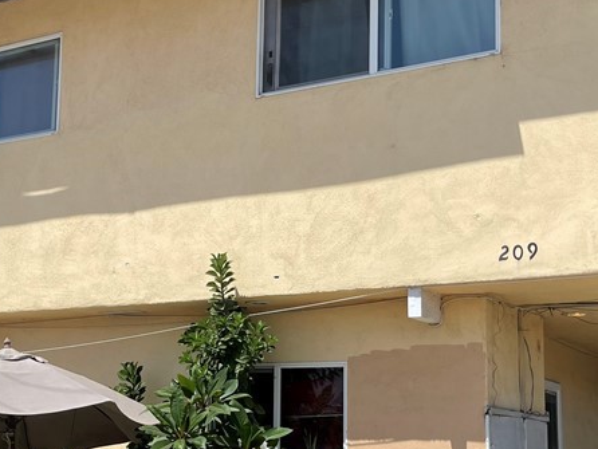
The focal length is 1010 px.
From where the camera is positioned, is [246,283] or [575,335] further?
[575,335]

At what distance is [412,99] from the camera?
8.66 m

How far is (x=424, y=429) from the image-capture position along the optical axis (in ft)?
27.7

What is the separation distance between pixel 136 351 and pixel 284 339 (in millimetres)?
1653

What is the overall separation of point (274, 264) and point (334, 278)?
579 mm

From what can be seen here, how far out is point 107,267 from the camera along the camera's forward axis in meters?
9.61

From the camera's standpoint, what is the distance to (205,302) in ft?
30.3

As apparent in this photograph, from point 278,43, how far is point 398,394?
3.35m

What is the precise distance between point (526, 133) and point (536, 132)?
8 cm

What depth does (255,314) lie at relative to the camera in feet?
30.7

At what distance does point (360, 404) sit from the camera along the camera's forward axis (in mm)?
8766

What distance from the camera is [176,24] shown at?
32.4 ft

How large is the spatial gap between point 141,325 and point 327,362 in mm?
2055

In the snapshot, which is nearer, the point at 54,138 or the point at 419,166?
the point at 419,166

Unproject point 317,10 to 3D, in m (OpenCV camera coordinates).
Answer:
(0.14, -1.90, 9.38)

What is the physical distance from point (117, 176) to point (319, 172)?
2129 mm

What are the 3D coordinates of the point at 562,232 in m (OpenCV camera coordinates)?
(1.92, 0.08, 7.87)

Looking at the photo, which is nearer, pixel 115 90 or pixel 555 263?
pixel 555 263

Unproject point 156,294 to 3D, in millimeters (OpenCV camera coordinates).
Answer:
(-1324, 644, 9348)

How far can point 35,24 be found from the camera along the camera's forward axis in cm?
1071

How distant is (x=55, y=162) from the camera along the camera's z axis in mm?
10141
